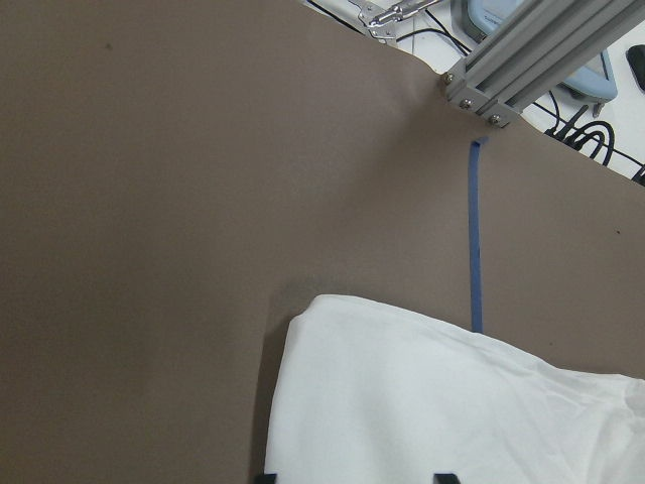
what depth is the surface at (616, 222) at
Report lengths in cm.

~46 cm.

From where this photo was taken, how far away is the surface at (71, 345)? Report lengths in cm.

~21 cm.

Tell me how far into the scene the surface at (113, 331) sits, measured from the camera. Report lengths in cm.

~22 cm.

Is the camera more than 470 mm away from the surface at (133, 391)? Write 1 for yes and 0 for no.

0

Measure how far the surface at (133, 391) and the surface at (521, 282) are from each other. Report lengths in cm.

~29 cm.

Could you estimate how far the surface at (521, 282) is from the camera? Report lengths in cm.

~36 cm.

